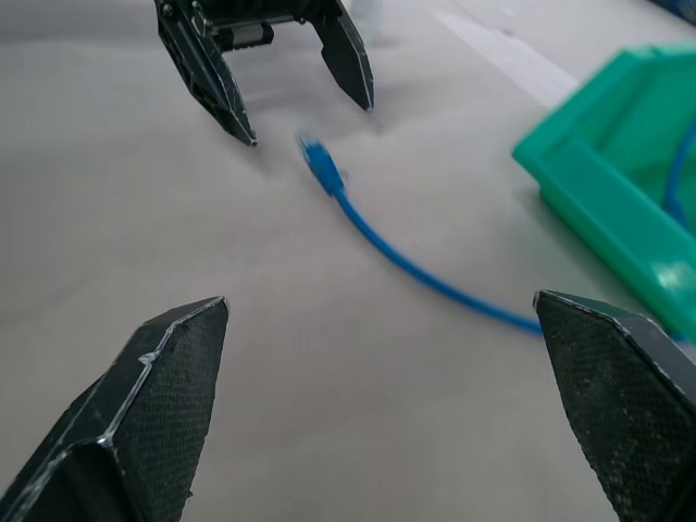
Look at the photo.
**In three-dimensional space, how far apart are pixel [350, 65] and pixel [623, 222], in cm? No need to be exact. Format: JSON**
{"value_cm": 17}

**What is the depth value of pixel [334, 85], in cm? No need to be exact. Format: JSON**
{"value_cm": 28}

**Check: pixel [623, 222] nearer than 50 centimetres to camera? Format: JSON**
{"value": true}

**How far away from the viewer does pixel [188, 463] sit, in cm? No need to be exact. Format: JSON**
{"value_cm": 8}

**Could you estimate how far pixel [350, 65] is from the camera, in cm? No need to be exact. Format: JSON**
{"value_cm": 26}

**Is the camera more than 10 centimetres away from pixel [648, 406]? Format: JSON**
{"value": false}

